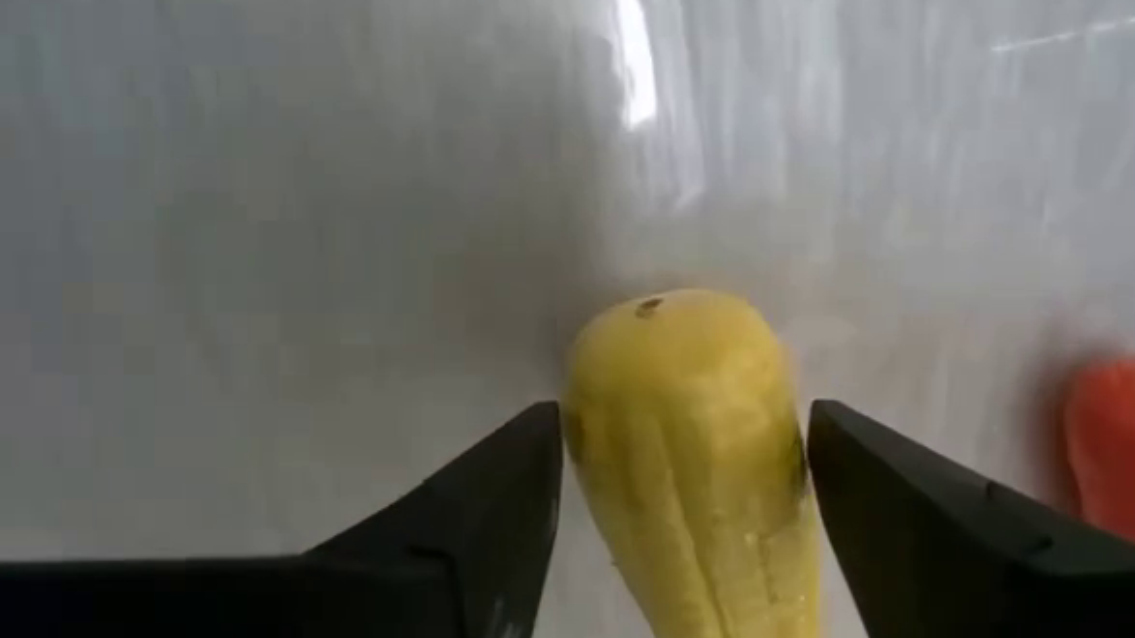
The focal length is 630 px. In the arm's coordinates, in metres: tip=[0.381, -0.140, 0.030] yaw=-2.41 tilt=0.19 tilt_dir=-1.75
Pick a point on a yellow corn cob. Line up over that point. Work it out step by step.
Yellow corn cob: pixel (681, 426)
Where the gripper would land: (686, 433)
Error right in the image ≈ -0.004 m
Error up in the image ≈ 0.008 m
Image right, in the arm's axes = (cos(yaw), sin(yaw)) = (cos(-2.41), sin(-2.41)) = (-0.744, -0.668)
Image up, in the arm's axes = (-sin(yaw), cos(yaw)) = (0.668, -0.744)
Move = error right * image right + error up * image up = -0.004 * (-0.744, -0.668) + 0.008 * (0.668, -0.744) = (0.008, -0.003) m
New position = tip + move = (0.381, -0.140) + (0.008, -0.003) = (0.389, -0.143) m
Length of the move = sqrt(0.008^2 + (-0.003)^2) = 0.009 m
Lined up already (within 0.02 m)? 0.009 < 0.02, so yes
